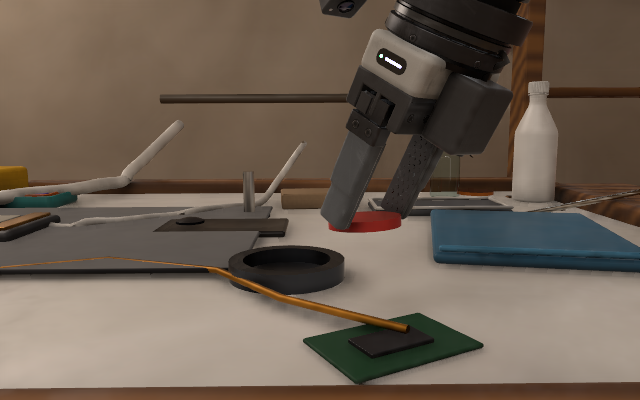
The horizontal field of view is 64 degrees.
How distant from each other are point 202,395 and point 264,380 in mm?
65

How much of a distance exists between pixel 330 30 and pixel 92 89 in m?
0.952

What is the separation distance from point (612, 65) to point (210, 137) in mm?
1601

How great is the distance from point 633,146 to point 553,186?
149.0 cm

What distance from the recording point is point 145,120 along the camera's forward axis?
2.024 meters

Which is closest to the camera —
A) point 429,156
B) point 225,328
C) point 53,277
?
point 429,156

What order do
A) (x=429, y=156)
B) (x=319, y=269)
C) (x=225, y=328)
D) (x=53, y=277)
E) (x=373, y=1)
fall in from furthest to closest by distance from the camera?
(x=373, y=1)
(x=53, y=277)
(x=319, y=269)
(x=225, y=328)
(x=429, y=156)

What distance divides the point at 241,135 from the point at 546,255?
168.1cm

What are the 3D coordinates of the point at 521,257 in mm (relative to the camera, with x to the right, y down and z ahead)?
(183, 52, 469)

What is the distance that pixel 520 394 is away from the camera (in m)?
0.204

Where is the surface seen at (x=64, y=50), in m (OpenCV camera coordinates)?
(-0.983, -0.575, 1.983)

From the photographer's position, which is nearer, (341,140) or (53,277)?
(53,277)

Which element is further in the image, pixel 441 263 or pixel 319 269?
pixel 441 263

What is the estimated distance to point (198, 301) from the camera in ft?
1.266

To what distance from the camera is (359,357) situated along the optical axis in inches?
11.20

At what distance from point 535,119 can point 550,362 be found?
646mm

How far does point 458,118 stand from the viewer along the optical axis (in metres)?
0.243

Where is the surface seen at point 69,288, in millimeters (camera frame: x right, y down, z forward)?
(-204, 72, 419)

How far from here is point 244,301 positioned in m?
0.385

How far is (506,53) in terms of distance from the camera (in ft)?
0.790

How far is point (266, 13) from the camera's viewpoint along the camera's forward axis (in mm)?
1971

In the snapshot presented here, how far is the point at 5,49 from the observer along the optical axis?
1980 mm

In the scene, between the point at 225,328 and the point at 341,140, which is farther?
the point at 341,140
